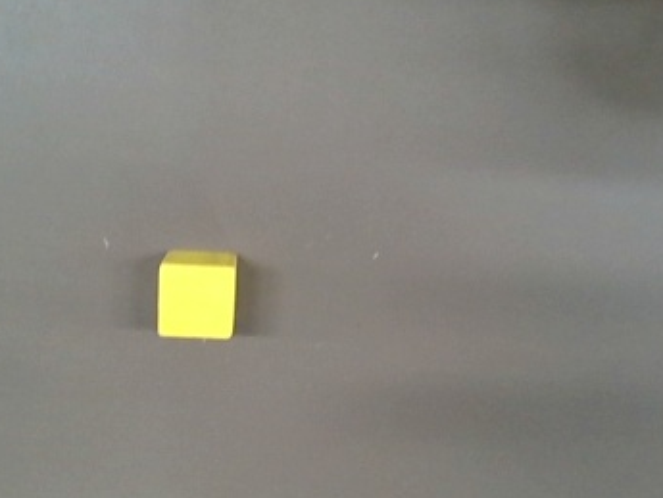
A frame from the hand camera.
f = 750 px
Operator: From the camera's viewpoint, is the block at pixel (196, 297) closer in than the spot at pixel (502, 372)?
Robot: yes
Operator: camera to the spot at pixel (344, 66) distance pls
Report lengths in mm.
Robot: 509
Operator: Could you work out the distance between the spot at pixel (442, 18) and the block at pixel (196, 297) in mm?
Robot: 246
